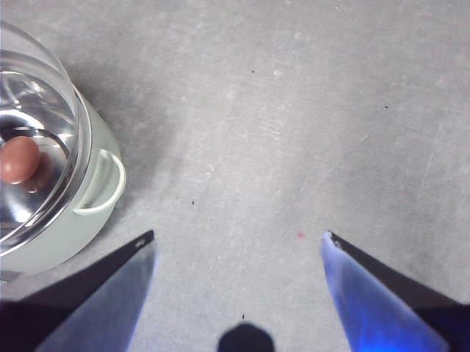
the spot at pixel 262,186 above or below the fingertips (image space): Above.
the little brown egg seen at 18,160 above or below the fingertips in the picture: Above.
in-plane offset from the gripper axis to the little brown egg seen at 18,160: 255 mm to the left; 50 mm down.
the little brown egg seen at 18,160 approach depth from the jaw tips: 248 mm.
